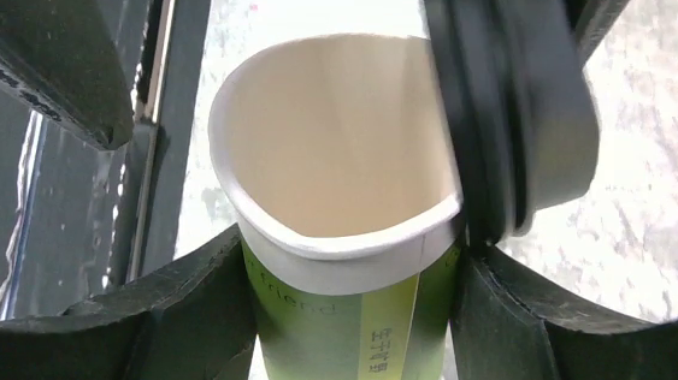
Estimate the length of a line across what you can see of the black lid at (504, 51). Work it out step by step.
Actual span ≈ 2.3 cm
Edge pixels: (437, 65), (572, 38)
Span in the image = √((572 − 437)² + (65 − 38)²) = 138 px
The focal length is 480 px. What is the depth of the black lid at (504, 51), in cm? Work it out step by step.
Distance from the camera = focal length × actual span ÷ span in the image = 480 × 2.3 ÷ 138 = 8.0 cm
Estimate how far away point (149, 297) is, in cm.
8.3
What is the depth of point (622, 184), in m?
0.213
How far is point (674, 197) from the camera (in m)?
0.207
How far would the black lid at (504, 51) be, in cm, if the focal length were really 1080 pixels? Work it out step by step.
Distance from the camera = focal length × actual span ÷ span in the image = 1080 × 2.3 ÷ 138 = 18.0 cm
